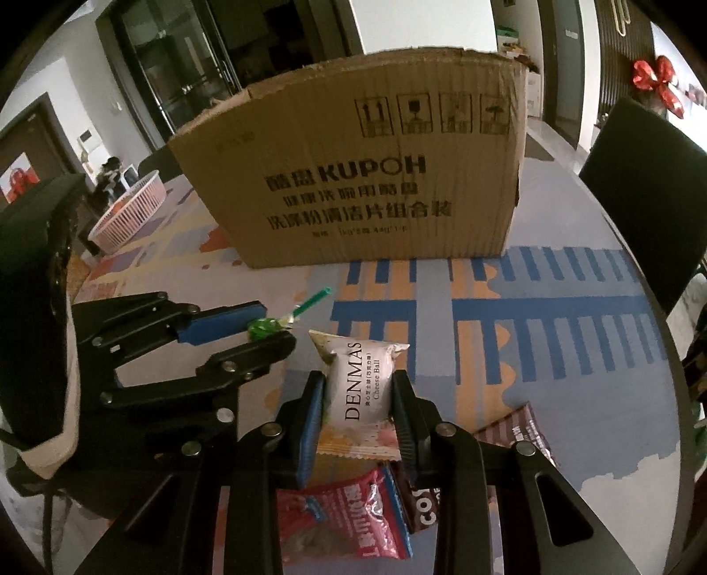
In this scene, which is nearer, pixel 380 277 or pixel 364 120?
pixel 364 120

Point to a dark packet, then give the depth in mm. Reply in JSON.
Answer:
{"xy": [424, 500], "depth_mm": 110}

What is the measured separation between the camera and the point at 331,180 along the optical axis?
0.159 metres

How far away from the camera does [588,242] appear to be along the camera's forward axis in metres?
0.185

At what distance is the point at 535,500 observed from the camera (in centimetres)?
4.3

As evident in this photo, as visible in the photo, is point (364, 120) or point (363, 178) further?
point (363, 178)

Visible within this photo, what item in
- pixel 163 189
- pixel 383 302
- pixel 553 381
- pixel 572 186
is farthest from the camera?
pixel 163 189

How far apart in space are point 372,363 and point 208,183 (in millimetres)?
171

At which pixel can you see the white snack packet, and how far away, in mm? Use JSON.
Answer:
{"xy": [365, 383], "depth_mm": 107}

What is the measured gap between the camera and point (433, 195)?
157 mm

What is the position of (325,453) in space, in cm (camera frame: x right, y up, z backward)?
(-1.4, -6.4, -10.5)

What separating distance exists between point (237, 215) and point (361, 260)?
0.108 metres

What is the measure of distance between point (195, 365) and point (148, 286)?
19.8cm

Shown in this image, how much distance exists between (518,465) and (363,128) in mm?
161

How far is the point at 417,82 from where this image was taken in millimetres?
97

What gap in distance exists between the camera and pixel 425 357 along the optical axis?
167mm

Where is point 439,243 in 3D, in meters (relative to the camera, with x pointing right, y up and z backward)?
(0.061, 0.046, -0.194)

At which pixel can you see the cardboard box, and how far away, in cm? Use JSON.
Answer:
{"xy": [376, 177], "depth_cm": 15.3}

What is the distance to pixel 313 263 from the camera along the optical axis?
23.4cm

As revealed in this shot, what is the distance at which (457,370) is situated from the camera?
15.7 centimetres
